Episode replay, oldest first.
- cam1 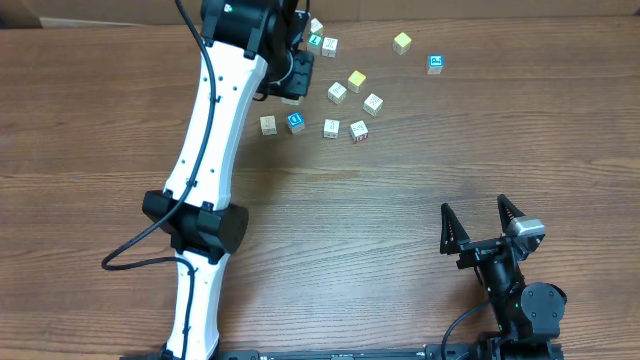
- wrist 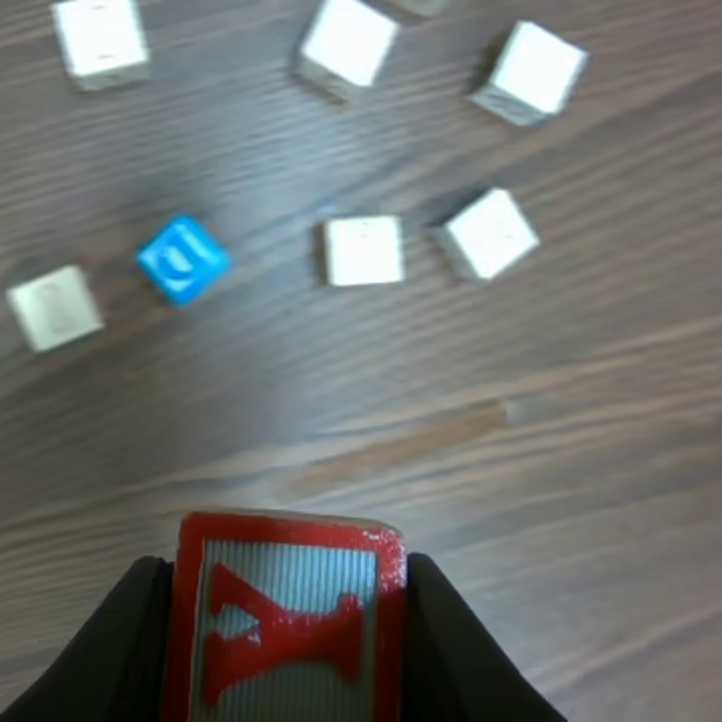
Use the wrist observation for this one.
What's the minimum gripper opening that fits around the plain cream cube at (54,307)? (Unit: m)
The plain cream cube at (54,307): about 0.035 meters.
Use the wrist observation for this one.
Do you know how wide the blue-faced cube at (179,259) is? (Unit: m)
I'd put it at 0.033 meters.
